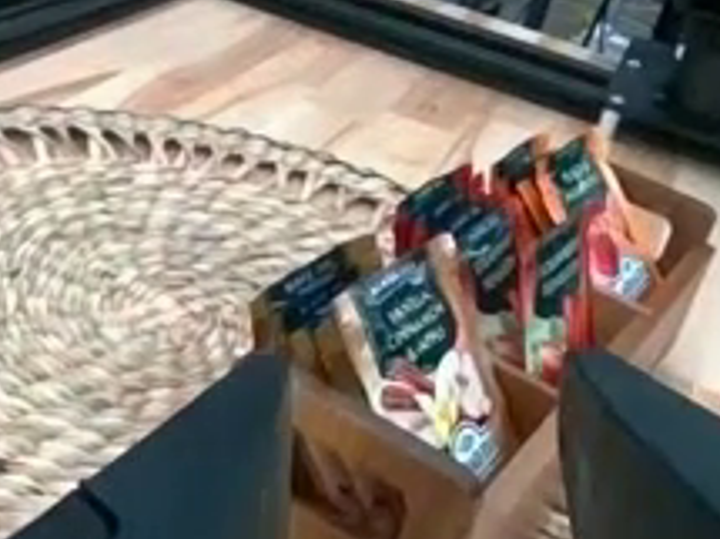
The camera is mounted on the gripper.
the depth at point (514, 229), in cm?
37.7 centimeters
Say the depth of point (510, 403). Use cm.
32.9 centimeters
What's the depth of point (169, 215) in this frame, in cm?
46.1 centimeters
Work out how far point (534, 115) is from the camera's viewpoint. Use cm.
70.8 centimeters
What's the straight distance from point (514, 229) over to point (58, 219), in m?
0.185 meters
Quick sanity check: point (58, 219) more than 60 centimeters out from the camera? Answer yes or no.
no
